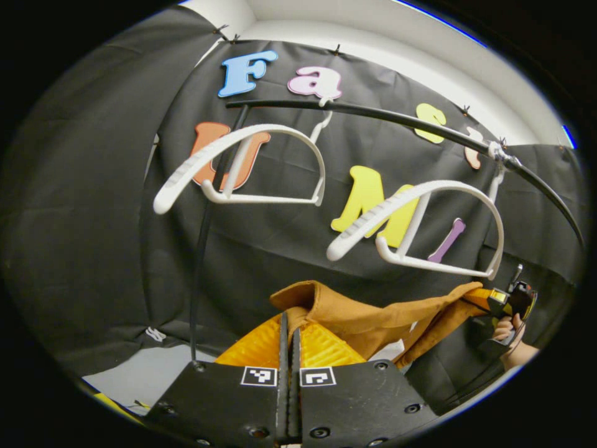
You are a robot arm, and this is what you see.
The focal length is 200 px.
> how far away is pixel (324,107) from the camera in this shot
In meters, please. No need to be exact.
About 0.22 meters from the camera.
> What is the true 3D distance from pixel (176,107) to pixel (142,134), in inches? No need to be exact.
Somewhere around 8 inches.
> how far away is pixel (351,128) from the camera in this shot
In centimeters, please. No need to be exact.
62 centimeters or so.
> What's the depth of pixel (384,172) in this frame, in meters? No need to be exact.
0.65 meters or so.
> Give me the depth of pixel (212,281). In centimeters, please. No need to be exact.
Roughly 71 centimeters from the viewpoint.
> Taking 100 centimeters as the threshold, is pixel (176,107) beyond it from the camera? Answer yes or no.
No
